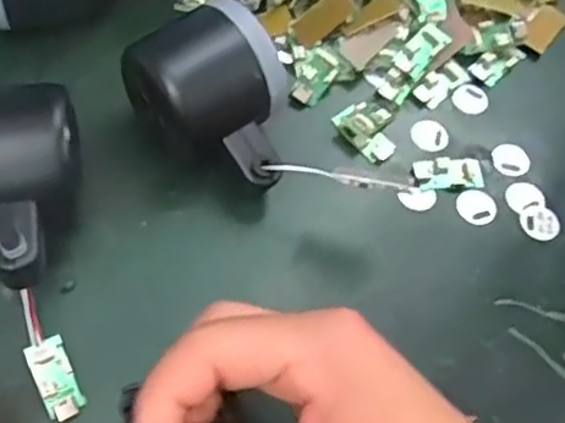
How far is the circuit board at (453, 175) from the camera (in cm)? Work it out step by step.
Edges: (414, 174), (482, 172)
True size ≈ 3.2 cm
Apparent size = √((482 - 414)² + (174 - 172)²) = 68 px
Focal length ≈ 720 px
Depth = focal length · true size / apparent size = 720 · 3.2 / 68 = 33.9 cm
